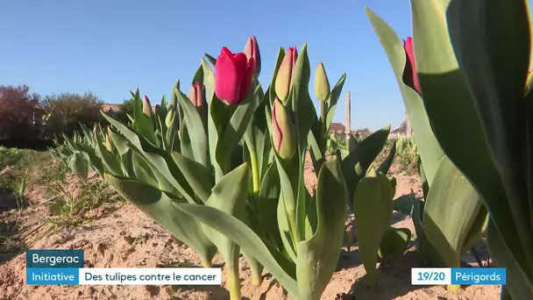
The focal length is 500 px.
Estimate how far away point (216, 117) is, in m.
0.52
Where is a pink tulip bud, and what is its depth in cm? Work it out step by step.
Pixel: (282, 131)
Endpoints: (276, 97), (287, 159)
Span in the image = sqrt((287 - 276)^2 + (159 - 97)^2) = 63 px
Real span: about 5.4 cm
Distance from the camera = focal length * real span / span in the image = 500 * 5.4 / 63 = 42.9 cm
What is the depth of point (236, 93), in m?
0.49
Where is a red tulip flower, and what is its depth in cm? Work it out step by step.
Pixel: (233, 76)
Endpoints: (232, 104), (233, 53)
Span in the image = sqrt((233 - 232)^2 + (104 - 53)^2) = 51 px
Real span: about 4.9 cm
Distance from the camera = focal length * real span / span in the image = 500 * 4.9 / 51 = 48.0 cm
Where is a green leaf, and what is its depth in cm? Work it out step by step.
Pixel: (410, 96)
Endpoints: (368, 9), (431, 181)
Span in the image = sqrt((431 - 368)^2 + (181 - 9)^2) = 183 px
Real span: about 16.3 cm
Distance from the camera = focal length * real span / span in the image = 500 * 16.3 / 183 = 44.5 cm
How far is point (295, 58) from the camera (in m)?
0.47
